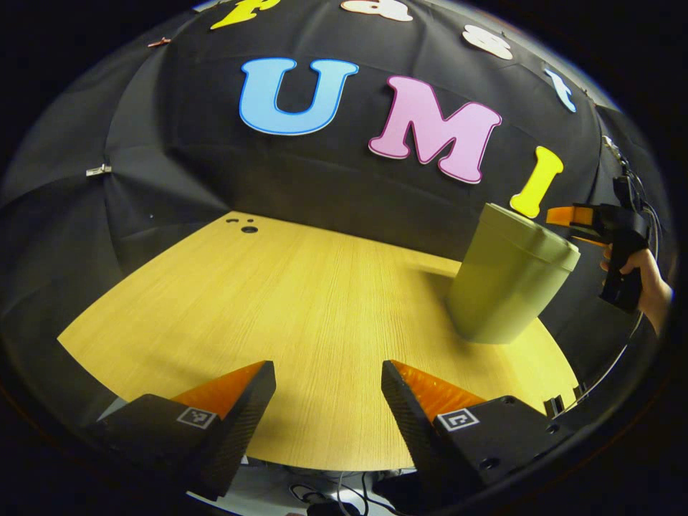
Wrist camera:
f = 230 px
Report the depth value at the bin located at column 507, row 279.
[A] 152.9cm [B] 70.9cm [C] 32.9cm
[C]
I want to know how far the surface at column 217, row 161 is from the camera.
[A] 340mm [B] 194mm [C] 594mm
[C]
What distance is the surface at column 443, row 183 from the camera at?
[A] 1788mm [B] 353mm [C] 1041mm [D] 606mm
[D]
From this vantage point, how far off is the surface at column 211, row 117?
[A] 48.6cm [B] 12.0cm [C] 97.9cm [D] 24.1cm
[A]
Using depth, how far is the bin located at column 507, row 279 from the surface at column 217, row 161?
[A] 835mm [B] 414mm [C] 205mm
[A]
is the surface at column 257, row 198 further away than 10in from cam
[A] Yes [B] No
[A]
